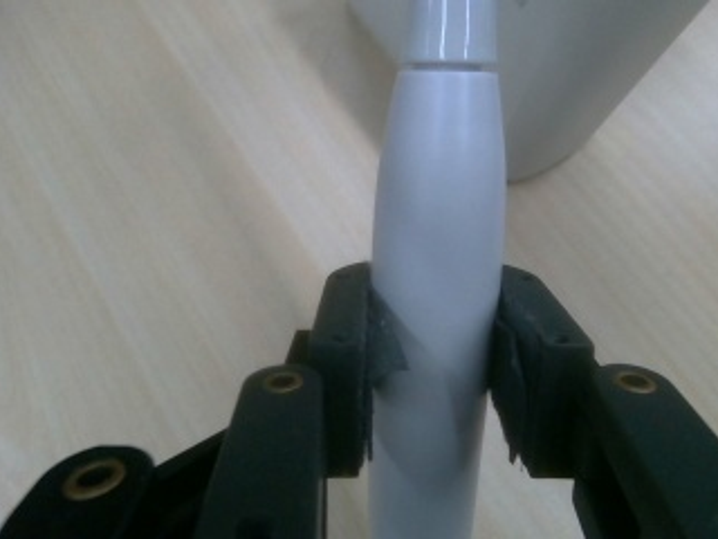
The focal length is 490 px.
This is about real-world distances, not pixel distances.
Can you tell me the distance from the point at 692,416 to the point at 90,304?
0.21 meters

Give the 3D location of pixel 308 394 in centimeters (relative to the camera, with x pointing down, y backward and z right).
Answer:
(1.7, -6.7, -0.7)

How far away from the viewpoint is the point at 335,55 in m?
0.25

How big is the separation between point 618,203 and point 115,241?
229 mm

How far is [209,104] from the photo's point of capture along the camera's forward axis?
0.24 metres

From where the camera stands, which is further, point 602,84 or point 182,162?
point 182,162

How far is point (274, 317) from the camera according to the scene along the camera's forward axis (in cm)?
20.5

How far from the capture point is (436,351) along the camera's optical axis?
8.7 cm

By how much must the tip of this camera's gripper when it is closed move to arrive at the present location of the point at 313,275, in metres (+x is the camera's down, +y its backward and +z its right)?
(-0.004, -0.099, -0.034)

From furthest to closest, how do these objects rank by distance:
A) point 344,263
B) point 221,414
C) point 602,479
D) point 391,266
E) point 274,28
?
1. point 274,28
2. point 344,263
3. point 221,414
4. point 391,266
5. point 602,479

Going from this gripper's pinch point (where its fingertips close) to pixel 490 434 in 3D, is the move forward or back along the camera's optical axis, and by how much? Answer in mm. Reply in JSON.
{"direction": "forward", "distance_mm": 80}

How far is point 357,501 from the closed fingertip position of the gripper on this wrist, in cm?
10.9

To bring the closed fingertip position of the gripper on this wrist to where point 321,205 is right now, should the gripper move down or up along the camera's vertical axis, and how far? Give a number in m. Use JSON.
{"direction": "up", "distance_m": 0.035}

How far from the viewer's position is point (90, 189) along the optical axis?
0.22 meters

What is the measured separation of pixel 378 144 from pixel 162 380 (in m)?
0.14

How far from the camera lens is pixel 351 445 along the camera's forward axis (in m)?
0.07

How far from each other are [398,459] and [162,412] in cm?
12.9

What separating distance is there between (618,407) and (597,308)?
164 millimetres

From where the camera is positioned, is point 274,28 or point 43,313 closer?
point 43,313

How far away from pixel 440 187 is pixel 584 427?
0.04m

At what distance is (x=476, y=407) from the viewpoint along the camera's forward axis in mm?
93

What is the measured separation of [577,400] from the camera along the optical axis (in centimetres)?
7.3

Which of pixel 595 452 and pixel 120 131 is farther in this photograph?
pixel 120 131

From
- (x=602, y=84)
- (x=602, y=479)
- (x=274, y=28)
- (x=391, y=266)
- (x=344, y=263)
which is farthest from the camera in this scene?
(x=274, y=28)

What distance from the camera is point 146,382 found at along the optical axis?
0.641 ft

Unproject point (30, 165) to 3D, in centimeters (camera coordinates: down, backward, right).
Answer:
(-4.6, -22.3, -14.6)

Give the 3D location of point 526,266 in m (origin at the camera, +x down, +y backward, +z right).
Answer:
(-0.001, -0.215, 0.075)
